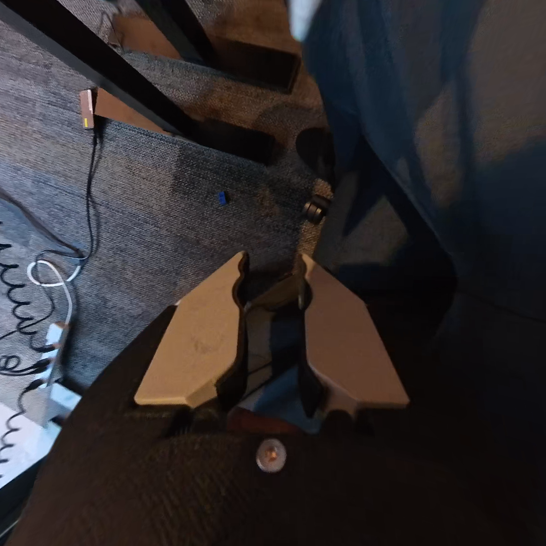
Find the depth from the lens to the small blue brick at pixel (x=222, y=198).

about 29.0in

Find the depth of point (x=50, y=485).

about 1.9in

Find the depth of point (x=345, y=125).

about 7.1in

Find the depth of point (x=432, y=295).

about 6.5in

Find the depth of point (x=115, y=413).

about 2.4in

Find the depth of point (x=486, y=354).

about 4.7in

